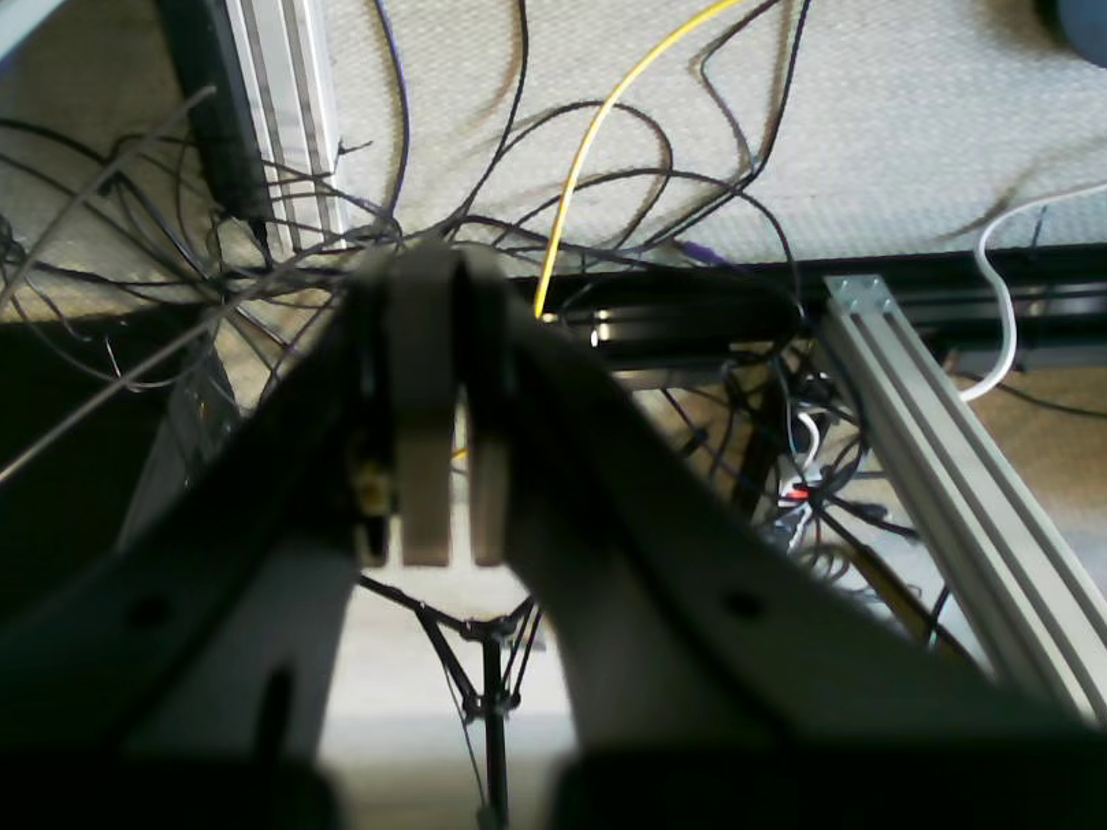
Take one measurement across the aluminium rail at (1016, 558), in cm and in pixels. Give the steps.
Actual size: about 7.9 cm
Endpoints: (956, 598), (1056, 532)
Apparent size = sqrt((1056 - 956)^2 + (598 - 532)^2) = 120 px
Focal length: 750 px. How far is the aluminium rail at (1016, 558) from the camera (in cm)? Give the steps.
Depth = focal length * actual size / apparent size = 750 * 7.9 / 120 = 49.4 cm
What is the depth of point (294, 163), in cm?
59.3
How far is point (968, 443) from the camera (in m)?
0.553
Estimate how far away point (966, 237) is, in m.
0.715
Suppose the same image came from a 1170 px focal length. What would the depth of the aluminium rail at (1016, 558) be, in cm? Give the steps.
Depth = focal length * actual size / apparent size = 1170 * 7.9 / 120 = 77.0 cm
